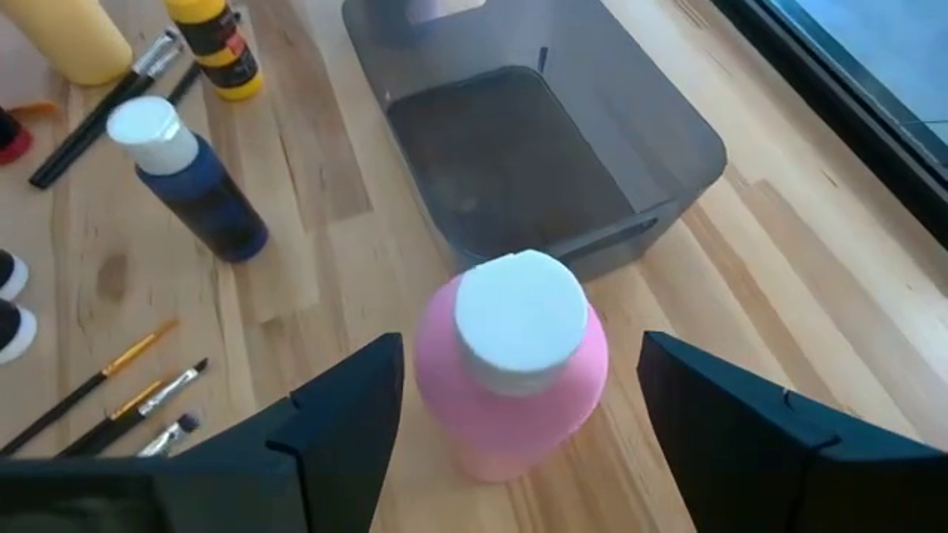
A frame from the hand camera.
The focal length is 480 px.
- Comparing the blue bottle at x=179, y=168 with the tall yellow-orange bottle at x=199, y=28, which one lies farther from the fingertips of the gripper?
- The tall yellow-orange bottle.
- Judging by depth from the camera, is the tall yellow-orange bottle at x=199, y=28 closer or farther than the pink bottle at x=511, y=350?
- Farther.
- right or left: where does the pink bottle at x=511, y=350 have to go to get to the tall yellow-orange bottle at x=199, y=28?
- Left.
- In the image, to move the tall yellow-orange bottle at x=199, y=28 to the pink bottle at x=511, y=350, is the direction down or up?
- Down.
